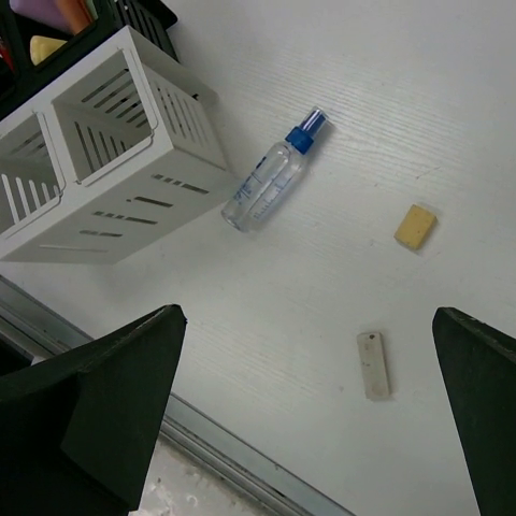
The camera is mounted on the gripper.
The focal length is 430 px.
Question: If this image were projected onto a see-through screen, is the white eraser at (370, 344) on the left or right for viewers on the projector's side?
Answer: right

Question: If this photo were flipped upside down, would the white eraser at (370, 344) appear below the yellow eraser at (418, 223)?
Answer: no

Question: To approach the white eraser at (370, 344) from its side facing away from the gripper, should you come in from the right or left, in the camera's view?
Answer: right

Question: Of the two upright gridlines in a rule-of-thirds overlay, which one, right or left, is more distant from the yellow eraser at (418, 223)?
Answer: left

